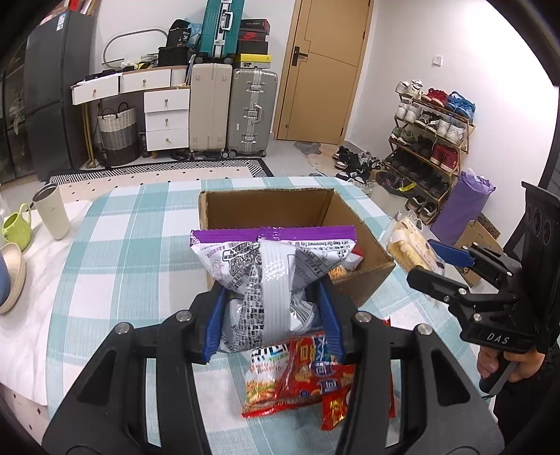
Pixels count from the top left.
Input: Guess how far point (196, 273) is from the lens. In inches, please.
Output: 14.3 inches
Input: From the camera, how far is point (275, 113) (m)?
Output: 2.816 meters
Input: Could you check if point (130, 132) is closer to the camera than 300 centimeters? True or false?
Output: true
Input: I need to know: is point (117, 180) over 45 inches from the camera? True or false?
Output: true
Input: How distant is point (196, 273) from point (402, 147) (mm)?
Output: 2357 millimeters
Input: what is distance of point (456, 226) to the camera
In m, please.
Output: 1.399 meters
